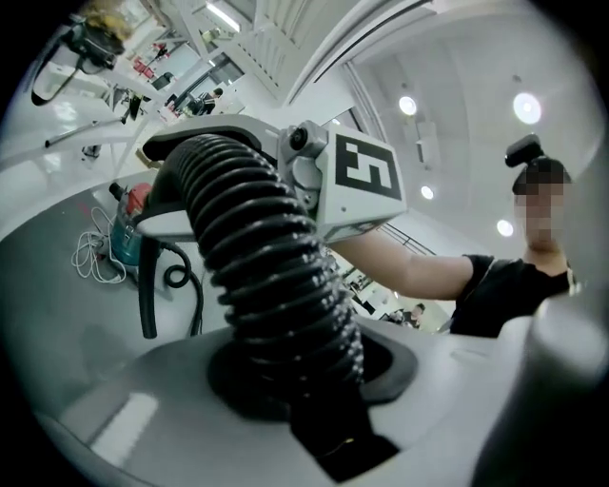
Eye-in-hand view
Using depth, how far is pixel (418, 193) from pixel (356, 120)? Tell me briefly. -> Pixel (418, 193) and pixel (356, 120) sit about 3.69 m from each other.
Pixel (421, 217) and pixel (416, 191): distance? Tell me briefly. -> The 3D distance between pixel (421, 217) and pixel (416, 191) comes to 1.18 m.
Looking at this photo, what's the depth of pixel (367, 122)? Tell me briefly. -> Measured from the camera, pixel (367, 122) is 3.72 m away.
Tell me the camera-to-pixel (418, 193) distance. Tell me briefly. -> The estimated depth of pixel (418, 193) from the camera is 4.76 m.
